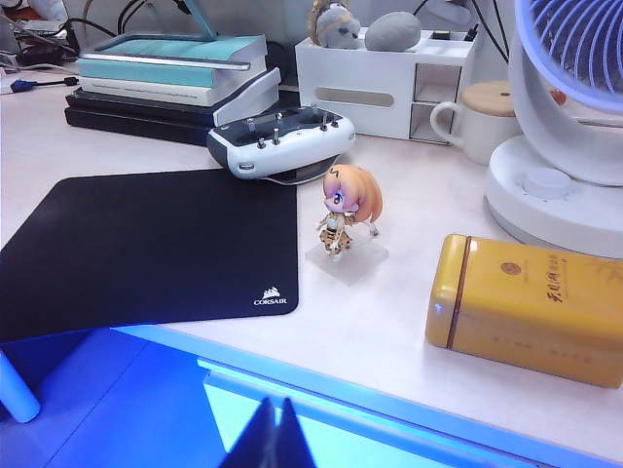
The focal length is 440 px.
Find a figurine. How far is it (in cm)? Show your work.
Position in the image: (353, 202)
Edge pixels: (344, 249), (357, 166)
Apparent size = sqrt((357 - 344)**2 + (249 - 166)**2) = 84 px
Actual size ~ 7.8 cm
Distance from the camera = focal length * actual size / apparent size = 440 * 7.8 / 84 = 40.9 cm
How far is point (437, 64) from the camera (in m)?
0.570
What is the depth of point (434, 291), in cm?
32.5
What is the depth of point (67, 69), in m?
1.007
